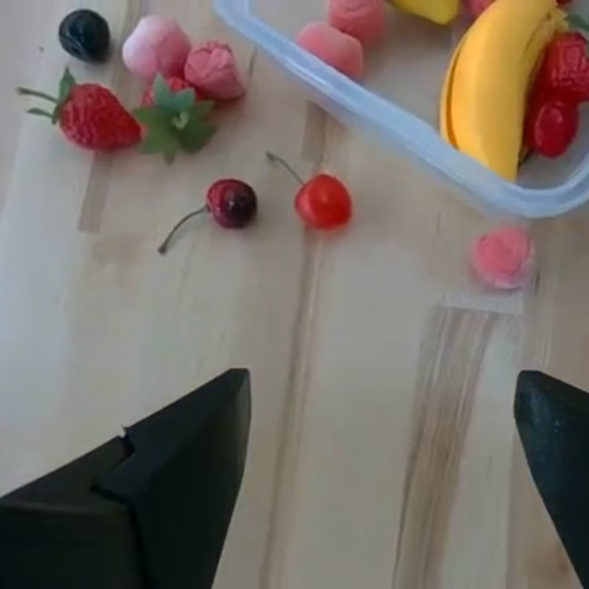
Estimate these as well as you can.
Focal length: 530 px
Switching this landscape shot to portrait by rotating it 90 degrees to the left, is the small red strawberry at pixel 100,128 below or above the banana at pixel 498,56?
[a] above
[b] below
[b] below
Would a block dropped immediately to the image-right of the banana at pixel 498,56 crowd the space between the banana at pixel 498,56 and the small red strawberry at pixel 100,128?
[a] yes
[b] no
[b] no
